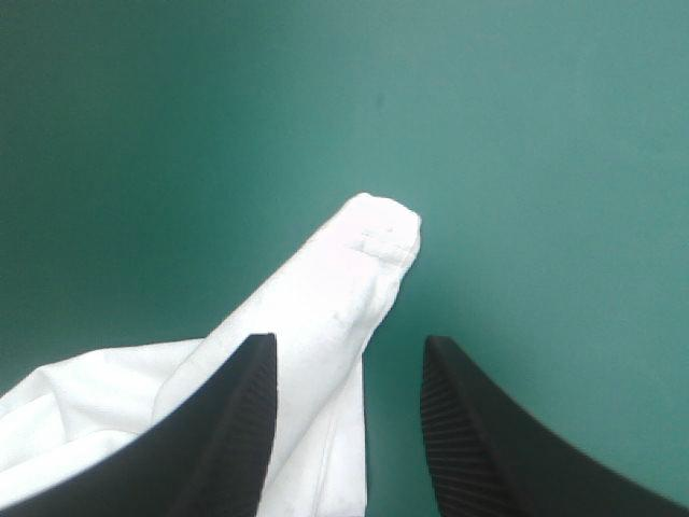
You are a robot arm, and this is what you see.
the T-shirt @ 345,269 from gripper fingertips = 8.2 centimetres
